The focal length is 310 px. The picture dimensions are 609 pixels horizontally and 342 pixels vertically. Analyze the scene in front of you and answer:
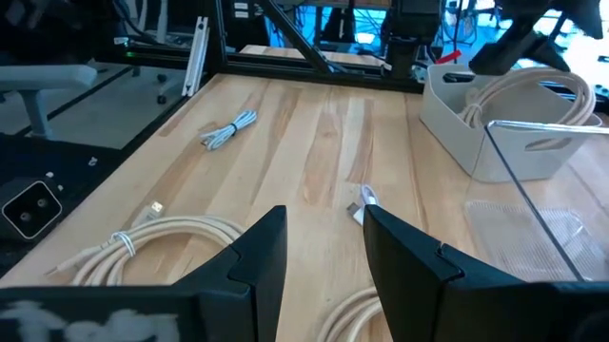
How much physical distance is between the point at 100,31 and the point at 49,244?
512mm

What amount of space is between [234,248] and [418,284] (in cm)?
4.5

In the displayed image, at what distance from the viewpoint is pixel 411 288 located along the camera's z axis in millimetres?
77

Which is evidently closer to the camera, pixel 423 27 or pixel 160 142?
pixel 160 142

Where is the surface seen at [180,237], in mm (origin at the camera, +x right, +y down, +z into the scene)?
(-120, 67, 304)

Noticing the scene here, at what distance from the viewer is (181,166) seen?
0.39 m

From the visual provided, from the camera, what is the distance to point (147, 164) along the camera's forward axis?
389mm

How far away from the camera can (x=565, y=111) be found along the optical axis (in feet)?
1.20

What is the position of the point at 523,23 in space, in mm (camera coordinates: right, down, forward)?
(235, -156, 326)

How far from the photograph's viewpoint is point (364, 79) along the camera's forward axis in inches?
22.71

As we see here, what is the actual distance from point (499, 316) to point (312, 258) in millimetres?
250

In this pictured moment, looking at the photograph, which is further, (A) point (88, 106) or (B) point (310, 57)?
(A) point (88, 106)

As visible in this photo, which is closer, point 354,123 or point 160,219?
point 160,219

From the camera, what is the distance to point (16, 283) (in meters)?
0.26

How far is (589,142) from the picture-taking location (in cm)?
45.1

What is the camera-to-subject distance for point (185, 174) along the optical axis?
0.38 m

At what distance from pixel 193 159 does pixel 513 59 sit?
1.332ft
